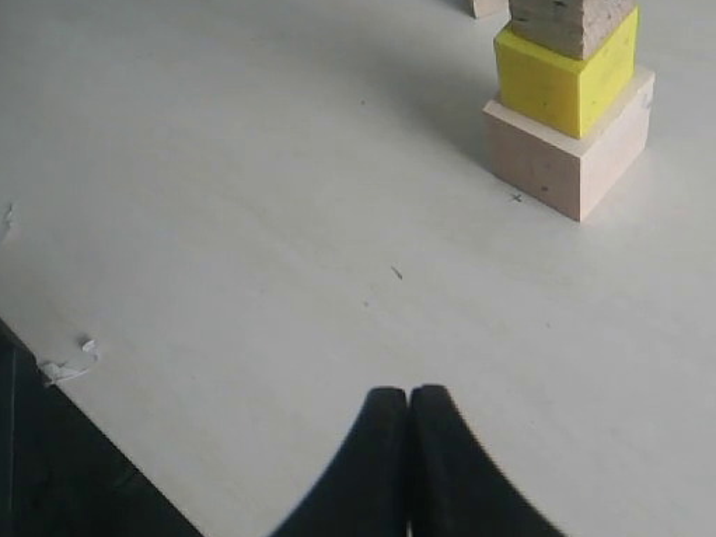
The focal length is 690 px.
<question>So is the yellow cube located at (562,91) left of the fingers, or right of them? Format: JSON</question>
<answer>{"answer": "right"}</answer>
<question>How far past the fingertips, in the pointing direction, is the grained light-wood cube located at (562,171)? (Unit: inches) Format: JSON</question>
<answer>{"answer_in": 13.5}</answer>
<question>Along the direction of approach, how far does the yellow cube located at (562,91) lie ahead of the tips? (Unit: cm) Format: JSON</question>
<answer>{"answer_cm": 31.4}</answer>
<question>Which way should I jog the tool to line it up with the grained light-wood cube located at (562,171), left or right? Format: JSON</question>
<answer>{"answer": "right"}</answer>
